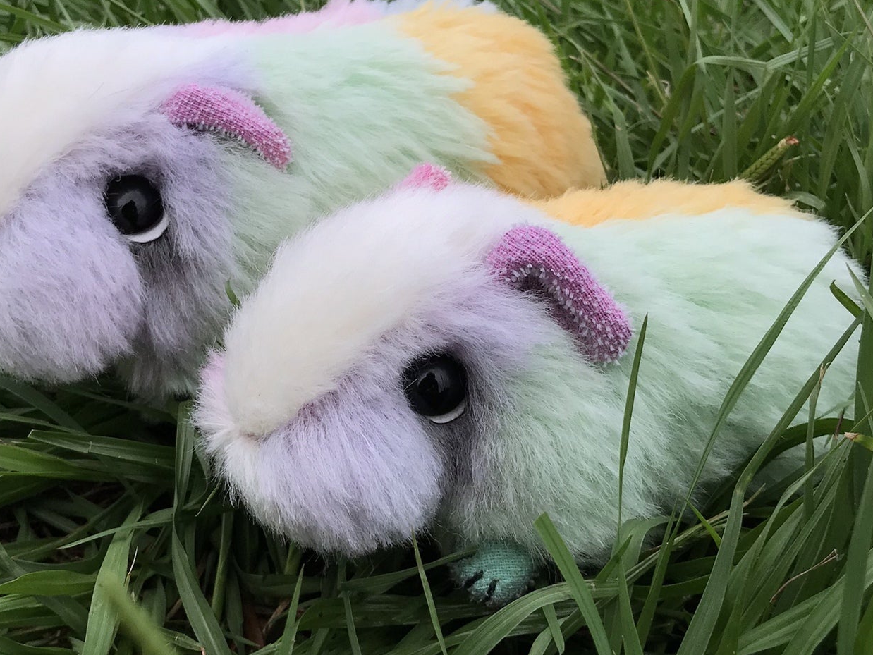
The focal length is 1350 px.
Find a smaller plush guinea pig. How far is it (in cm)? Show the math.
Pixel: (515, 364)
Opposite edges: (199, 428), (854, 288)
Size in the image = √((854 - 199)² + (428 - 288)²) = 670 px
Physical size ≈ 15.9 cm
Depth = focal length × physical size / size in the image = 1350 × 15.9 / 670 = 32.0 cm
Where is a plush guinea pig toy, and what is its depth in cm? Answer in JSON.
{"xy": [204, 167], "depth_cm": 36.4}
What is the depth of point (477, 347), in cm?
31.7
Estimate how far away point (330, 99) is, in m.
0.38
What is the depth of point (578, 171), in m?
0.43
